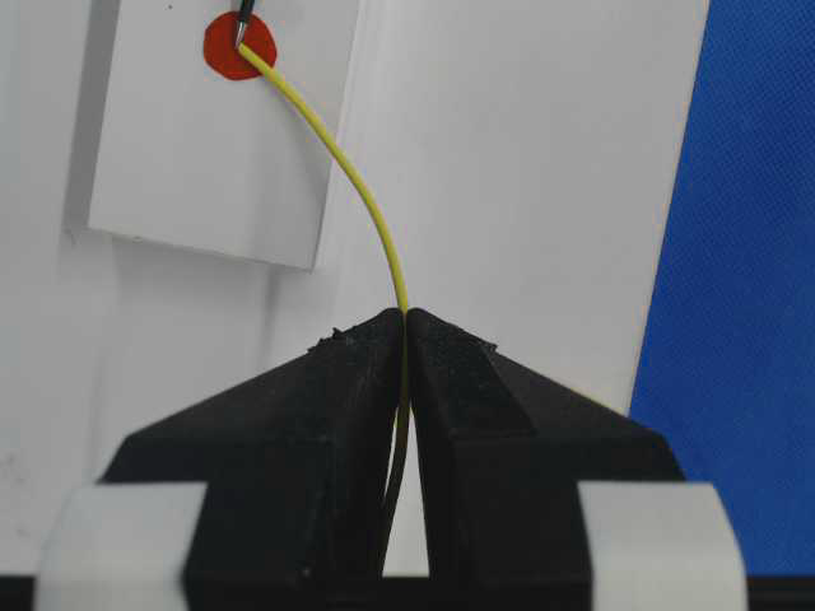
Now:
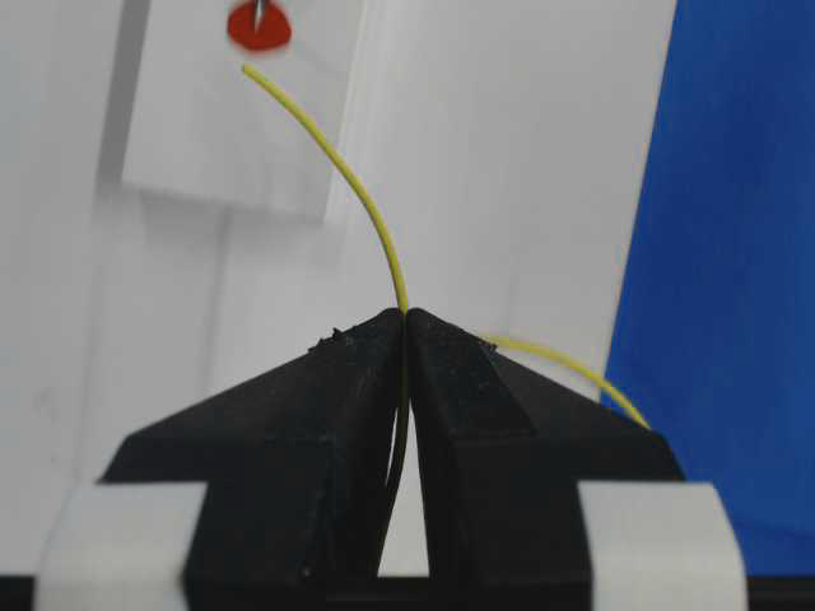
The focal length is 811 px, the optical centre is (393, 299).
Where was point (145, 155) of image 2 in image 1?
[114, 203]
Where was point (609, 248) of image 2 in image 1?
[636, 288]
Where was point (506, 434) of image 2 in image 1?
on the gripper
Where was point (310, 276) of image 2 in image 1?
[303, 328]
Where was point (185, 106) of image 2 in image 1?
[156, 146]
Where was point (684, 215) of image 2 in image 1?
[720, 248]
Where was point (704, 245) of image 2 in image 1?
[743, 280]
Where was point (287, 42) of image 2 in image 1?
[269, 71]
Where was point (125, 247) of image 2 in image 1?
[98, 301]
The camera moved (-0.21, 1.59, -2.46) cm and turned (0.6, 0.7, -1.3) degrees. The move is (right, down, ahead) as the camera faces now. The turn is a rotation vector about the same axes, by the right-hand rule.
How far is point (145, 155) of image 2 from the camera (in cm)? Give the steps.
In image 1: (114, 203)
Lens distortion: small
Corrected for the turn = (114, 203) rotated by (-0.6, -0.7, 1.3) degrees = (105, 205)
Shift in y = 205 - 155 = 50 px
Pixels from centre = 205 - 299 = -94 px
Depth = (focal length * move down - pixels from centre * move ahead) / shift = (811 * 1.59 - (-94) * (-2.46)) / 50 = (1289.49 - 231.24) / 50 = 1058.25 / 50 = 21.2 cm
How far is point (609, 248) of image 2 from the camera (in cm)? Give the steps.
In image 1: (636, 288)
Lens distortion: small
Corrected for the turn = (636, 288) rotated by (-0.6, -0.7, 1.3) degrees = (625, 302)
Shift in y = 302 - 248 = 54 px
Pixels from centre = 302 - 299 = 3 px
Depth = (focal length * move down - pixels from centre * move ahead) / shift = (811 * 1.59 - 3 * (-2.46)) / 54 = (1289.49 - (-7.38)) / 54 = 1296.87 / 54 = 24.0 cm
